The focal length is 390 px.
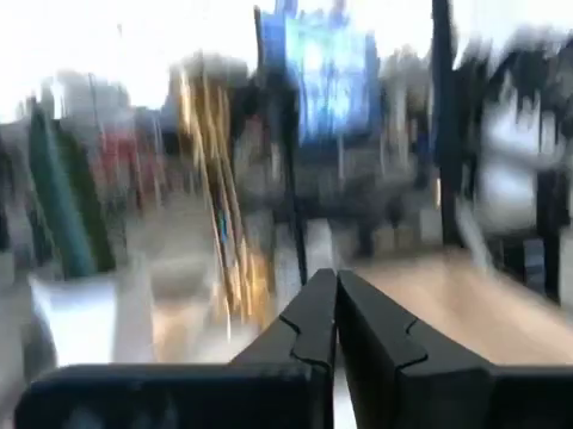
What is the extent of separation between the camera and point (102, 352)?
461mm

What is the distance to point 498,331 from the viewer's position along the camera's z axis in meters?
0.525

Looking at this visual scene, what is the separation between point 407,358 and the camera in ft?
0.194

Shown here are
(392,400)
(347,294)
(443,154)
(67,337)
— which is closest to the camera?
(392,400)

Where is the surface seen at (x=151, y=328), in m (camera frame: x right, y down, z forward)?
(-0.188, 0.158, 0.541)

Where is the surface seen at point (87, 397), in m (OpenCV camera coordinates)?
(-0.019, 0.017, 0.037)

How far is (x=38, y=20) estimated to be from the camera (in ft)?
7.638

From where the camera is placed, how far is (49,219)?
453mm

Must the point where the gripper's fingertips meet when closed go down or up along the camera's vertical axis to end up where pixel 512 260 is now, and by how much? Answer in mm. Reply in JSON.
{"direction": "down", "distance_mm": 85}

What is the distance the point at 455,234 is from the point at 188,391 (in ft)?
2.750

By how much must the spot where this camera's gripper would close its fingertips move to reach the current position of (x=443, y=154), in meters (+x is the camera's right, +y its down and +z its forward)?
(0.303, -0.142, 0.661)

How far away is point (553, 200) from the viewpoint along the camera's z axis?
813mm

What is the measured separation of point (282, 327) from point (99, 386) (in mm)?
38

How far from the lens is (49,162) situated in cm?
44.3

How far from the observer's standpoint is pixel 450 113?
762 mm

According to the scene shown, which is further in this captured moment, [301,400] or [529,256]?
[529,256]

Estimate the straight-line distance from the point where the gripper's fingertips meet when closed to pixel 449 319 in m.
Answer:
0.547

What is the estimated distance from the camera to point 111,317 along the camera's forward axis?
1.541 feet

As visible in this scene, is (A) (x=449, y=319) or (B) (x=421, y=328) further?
(A) (x=449, y=319)

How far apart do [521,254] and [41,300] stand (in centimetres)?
90.9

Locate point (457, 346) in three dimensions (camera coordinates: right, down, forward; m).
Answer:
(0.029, 0.022, 0.063)

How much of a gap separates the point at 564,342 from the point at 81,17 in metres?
2.737

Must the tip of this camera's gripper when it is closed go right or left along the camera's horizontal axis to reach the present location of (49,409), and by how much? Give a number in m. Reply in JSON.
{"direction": "left", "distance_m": 0.037}

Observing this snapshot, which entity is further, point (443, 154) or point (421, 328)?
point (443, 154)

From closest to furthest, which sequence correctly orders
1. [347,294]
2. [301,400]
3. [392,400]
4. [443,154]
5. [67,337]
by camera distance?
[301,400]
[392,400]
[347,294]
[67,337]
[443,154]

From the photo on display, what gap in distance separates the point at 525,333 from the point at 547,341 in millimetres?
30

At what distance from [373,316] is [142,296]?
20.09 inches
